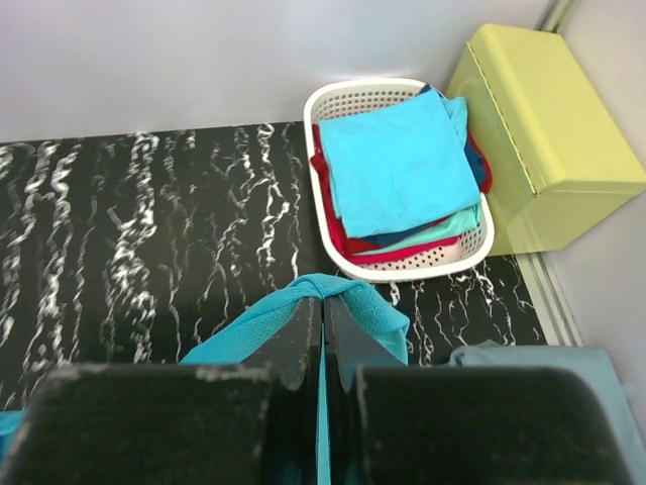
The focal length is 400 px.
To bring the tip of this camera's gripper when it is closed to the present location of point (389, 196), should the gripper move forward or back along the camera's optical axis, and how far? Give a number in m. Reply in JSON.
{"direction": "forward", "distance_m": 0.411}

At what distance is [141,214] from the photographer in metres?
0.630

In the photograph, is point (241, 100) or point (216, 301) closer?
point (216, 301)

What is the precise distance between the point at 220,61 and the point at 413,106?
0.302 metres

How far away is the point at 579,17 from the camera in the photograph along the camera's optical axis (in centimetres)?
55.5

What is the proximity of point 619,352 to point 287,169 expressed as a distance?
0.568m

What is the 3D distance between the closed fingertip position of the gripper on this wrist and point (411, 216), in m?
0.422

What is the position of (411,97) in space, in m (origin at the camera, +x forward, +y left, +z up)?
(0.675, -0.144, 0.256)

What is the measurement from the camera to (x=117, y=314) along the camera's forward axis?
55.7cm

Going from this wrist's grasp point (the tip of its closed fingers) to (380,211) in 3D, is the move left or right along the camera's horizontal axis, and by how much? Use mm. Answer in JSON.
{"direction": "right", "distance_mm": 76}

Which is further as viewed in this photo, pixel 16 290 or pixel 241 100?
pixel 241 100

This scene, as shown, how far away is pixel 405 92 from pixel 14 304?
26.84 inches

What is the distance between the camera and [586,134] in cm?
48.4

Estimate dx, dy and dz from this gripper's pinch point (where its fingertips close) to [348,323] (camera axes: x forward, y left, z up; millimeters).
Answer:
(-44, -8, -1)

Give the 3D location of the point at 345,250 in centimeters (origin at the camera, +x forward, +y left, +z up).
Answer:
(54.9, -2.6, -0.4)

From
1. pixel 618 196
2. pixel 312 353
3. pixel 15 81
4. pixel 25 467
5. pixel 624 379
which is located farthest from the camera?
pixel 15 81

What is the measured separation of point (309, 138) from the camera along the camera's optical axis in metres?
0.598

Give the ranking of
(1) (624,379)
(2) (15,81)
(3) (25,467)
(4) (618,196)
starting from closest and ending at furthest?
(3) (25,467) → (4) (618,196) → (1) (624,379) → (2) (15,81)

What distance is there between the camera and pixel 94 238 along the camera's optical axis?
0.607 m

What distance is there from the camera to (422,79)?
26.68 inches

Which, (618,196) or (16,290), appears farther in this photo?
(16,290)

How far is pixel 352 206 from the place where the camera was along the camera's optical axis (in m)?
0.556

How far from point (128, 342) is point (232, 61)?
1.433 ft

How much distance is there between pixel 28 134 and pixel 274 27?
470 mm

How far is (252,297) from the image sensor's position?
57.6 centimetres

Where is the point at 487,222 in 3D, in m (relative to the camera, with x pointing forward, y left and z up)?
(0.546, -0.222, 0.033)

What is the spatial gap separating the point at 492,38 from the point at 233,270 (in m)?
0.495
